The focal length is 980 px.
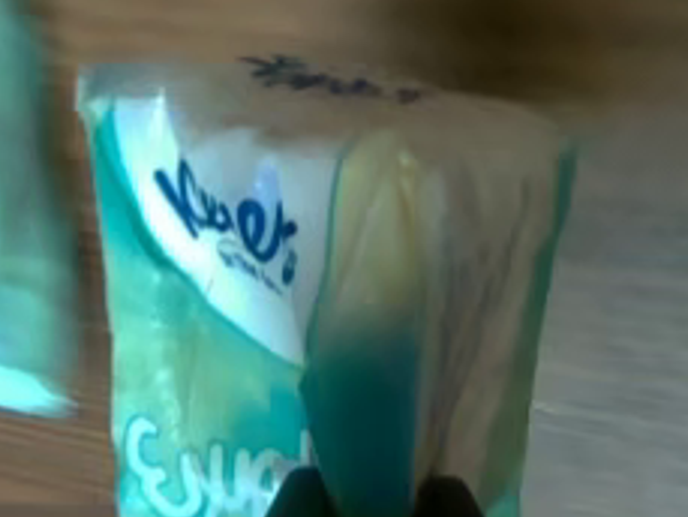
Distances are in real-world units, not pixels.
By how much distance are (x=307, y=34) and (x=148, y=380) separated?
0.275 feet

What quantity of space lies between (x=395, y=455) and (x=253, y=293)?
2.2 centimetres

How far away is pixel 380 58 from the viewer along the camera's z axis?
16.9cm

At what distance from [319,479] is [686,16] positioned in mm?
97

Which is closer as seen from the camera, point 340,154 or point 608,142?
point 340,154

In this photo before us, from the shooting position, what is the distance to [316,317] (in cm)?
8.8

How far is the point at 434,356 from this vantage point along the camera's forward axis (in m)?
0.088

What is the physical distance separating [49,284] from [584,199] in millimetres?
110

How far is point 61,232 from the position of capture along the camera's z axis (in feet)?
0.679

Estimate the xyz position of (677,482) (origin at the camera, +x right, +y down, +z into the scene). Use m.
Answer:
(0.063, 0.042, 0.184)

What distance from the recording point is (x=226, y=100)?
4.03 inches

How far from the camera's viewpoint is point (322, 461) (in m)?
0.086

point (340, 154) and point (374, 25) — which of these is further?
point (374, 25)

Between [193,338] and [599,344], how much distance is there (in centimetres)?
9.7

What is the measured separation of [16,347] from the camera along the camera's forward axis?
200 mm

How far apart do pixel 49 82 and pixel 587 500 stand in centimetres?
13.6

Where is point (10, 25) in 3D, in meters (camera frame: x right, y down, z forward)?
(-0.062, -0.044, 0.183)

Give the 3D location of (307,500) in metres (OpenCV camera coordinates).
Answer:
(-0.003, 0.021, 0.087)

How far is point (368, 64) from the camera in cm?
17.1

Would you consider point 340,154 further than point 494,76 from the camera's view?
No

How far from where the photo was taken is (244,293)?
9.6cm
